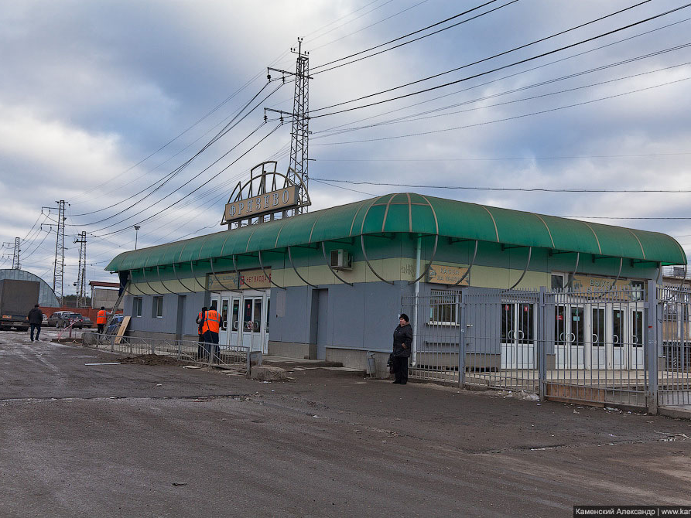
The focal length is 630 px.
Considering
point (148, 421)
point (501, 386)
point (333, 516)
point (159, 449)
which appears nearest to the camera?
point (333, 516)

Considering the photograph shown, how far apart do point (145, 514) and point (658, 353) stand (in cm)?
984

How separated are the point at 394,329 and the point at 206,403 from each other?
7.87 meters

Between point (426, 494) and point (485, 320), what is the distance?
9548mm

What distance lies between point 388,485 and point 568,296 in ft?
26.6

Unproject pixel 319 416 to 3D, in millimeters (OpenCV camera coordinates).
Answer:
(-421, 2591, 10378)

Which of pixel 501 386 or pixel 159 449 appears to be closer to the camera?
pixel 159 449

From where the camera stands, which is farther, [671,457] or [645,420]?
[645,420]

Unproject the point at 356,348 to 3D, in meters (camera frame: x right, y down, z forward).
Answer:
(0.33, 2.74, 19.35)

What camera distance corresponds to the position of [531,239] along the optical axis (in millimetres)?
19423

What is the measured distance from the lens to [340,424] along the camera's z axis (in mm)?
9578

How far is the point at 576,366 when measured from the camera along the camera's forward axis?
14.1 m

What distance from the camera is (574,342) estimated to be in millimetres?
13207

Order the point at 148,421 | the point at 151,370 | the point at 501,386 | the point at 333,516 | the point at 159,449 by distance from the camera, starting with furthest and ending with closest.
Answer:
the point at 151,370 > the point at 501,386 > the point at 148,421 > the point at 159,449 > the point at 333,516

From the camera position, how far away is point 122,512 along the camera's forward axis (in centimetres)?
475

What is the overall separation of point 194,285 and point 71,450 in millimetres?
23587

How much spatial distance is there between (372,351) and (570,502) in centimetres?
1303

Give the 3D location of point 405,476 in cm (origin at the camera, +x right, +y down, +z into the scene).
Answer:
(59, 218, 631)

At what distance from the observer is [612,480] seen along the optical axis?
258 inches

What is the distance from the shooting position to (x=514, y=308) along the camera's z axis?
55.5ft

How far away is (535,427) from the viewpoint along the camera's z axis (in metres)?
10.1

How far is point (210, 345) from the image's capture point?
61.8 feet

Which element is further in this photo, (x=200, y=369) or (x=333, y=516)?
(x=200, y=369)
